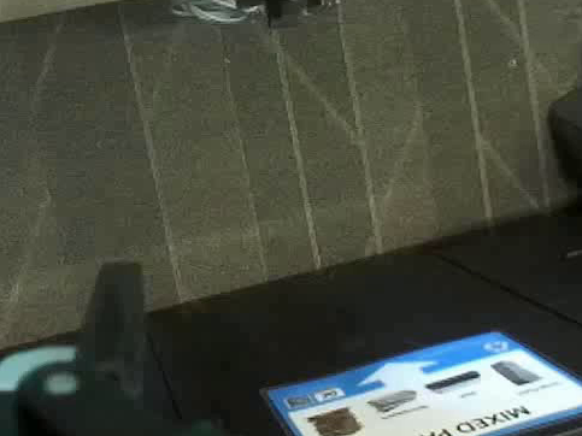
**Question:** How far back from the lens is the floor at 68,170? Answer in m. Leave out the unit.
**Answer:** 1.293

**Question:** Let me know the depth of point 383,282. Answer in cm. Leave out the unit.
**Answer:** 128.1

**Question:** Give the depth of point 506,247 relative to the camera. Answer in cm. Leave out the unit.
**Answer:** 132.9

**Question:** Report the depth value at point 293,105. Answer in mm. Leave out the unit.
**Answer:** 1365

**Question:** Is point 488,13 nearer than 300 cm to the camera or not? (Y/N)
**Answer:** Y.

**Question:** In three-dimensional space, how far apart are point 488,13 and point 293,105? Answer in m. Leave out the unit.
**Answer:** 0.348

